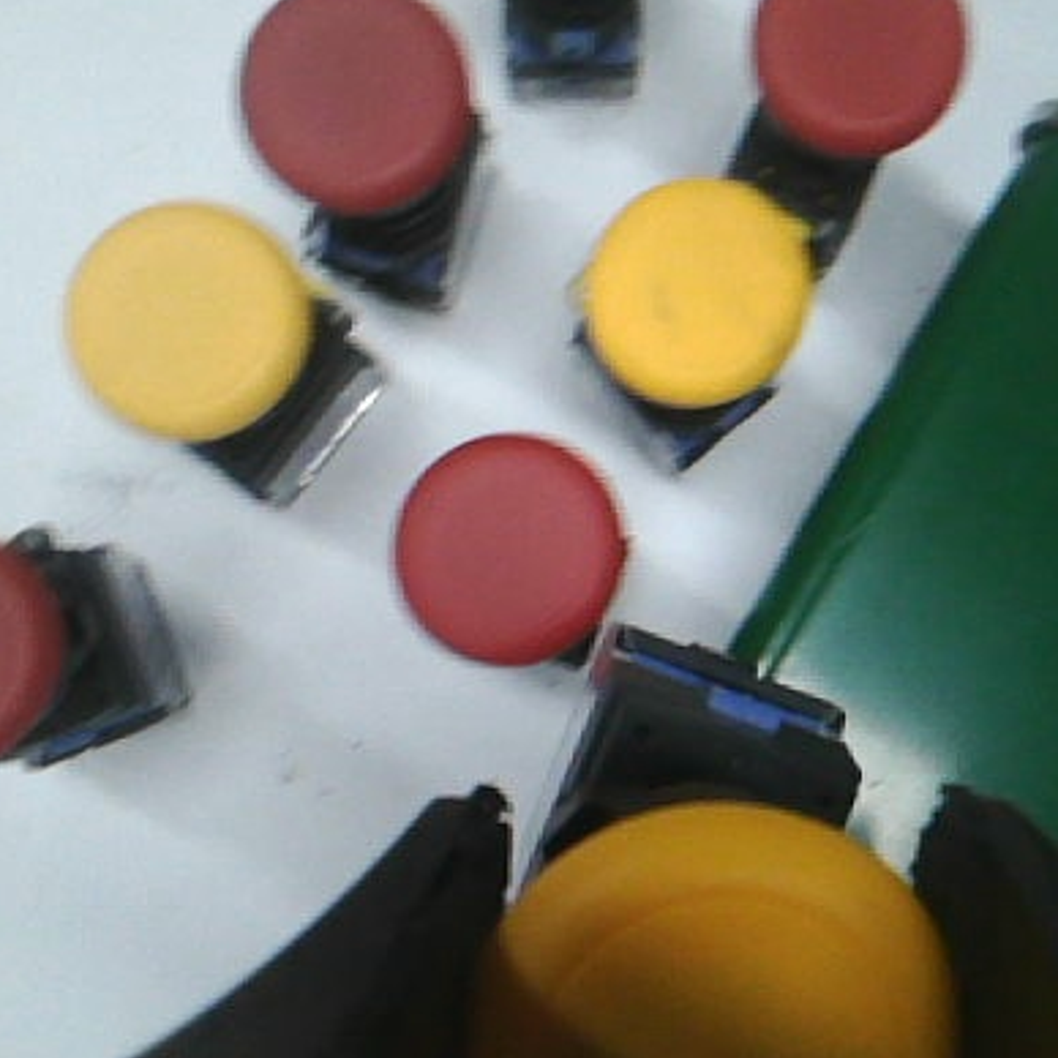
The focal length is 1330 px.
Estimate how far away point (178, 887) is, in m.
0.284
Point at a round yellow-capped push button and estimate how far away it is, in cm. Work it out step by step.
Location: (189, 304)
Edge pixels: (103, 234), (275, 406)
Size in the image = sqrt((275 - 103)**2 + (406 - 234)**2) = 243 px
Physical size ~ 3.8 cm
Distance = focal length * physical size / size in the image = 1330 * 3.8 / 243 = 20.8 cm
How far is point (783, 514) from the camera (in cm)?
29.8
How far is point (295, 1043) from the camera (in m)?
0.077
